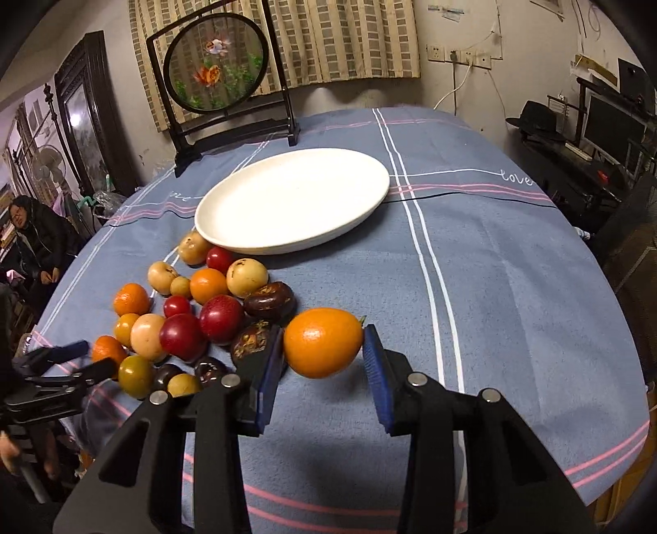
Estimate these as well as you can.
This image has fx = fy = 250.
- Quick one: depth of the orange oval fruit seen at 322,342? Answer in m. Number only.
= 0.111
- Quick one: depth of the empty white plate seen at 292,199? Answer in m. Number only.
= 0.333
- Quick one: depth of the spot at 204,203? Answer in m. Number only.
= 0.319
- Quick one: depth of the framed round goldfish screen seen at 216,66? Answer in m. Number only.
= 0.443
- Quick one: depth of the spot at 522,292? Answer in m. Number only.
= 0.171
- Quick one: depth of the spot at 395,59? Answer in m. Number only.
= 0.768
